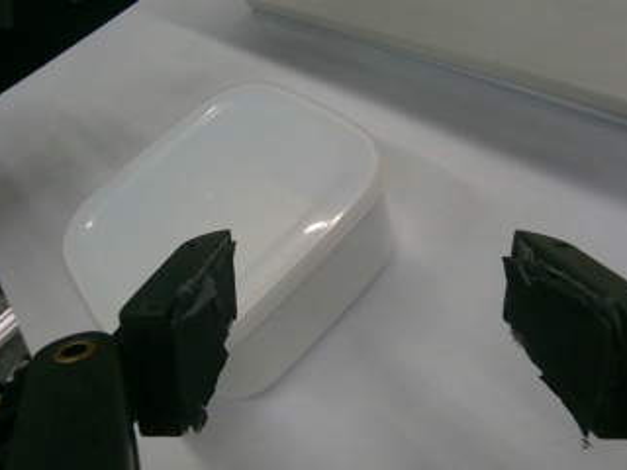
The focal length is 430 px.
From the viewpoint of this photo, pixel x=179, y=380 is 0.07 m away.
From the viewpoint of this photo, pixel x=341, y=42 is 0.32 m away.
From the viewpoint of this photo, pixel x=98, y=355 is 0.07 m away.
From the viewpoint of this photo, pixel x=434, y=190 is 0.22 m away.
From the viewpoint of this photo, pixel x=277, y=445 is 0.18 m away.
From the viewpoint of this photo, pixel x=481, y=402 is 0.16 m away.
